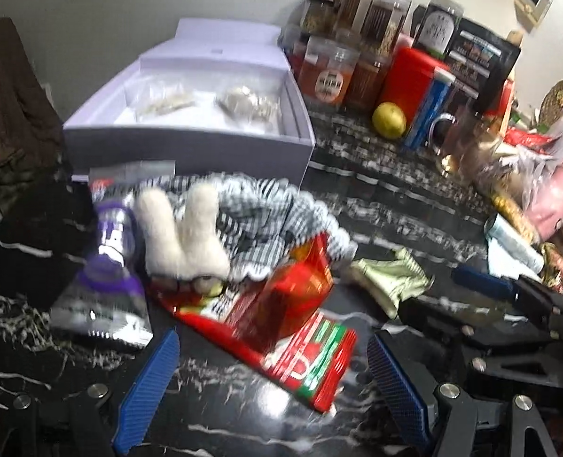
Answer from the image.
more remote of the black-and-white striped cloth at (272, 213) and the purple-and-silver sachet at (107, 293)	the black-and-white striped cloth
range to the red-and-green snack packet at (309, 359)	156mm
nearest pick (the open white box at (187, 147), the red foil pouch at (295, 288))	the red foil pouch
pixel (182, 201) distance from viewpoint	164mm
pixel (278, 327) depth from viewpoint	138mm
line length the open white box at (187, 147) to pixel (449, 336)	225mm
